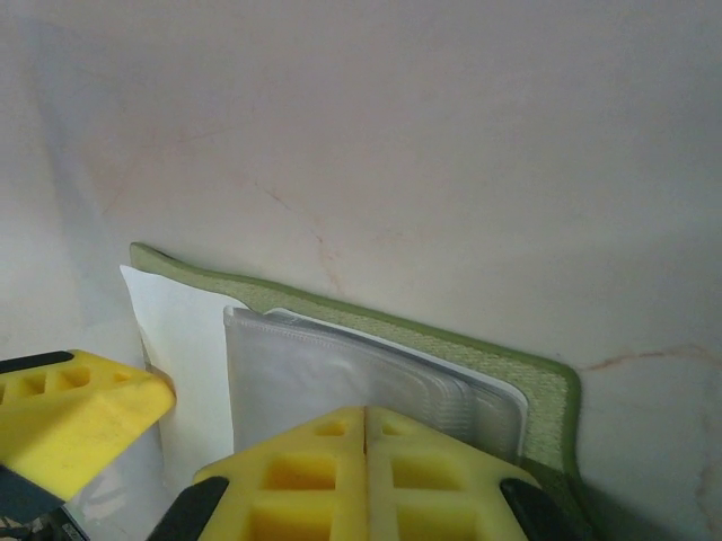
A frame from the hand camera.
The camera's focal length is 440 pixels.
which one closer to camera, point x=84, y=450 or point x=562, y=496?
Pretty sure it's point x=562, y=496.
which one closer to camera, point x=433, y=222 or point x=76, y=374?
Pretty sure it's point x=433, y=222.
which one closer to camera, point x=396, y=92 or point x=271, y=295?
Pretty sure it's point x=396, y=92.
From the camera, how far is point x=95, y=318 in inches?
Depth: 8.6 inches.
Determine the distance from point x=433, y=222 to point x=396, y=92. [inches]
approx 1.0 inches
